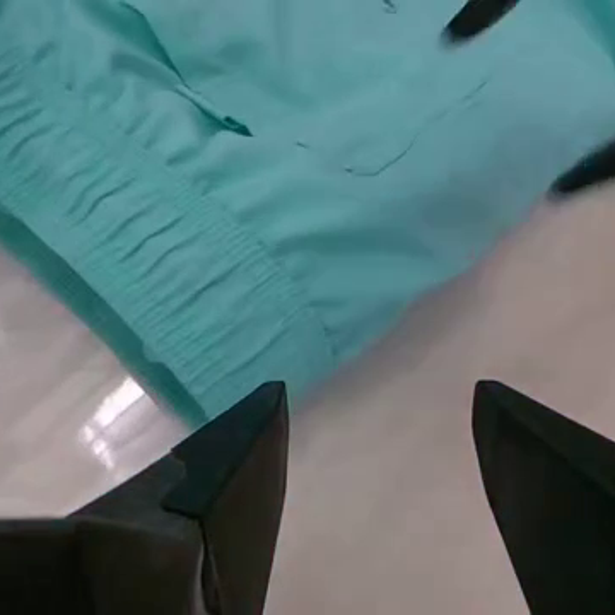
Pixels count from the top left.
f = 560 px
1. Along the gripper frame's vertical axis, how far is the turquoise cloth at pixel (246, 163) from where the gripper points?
Up 3.8 cm.
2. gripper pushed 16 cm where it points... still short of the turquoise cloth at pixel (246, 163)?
No.
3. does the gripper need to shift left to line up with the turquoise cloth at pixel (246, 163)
Yes.
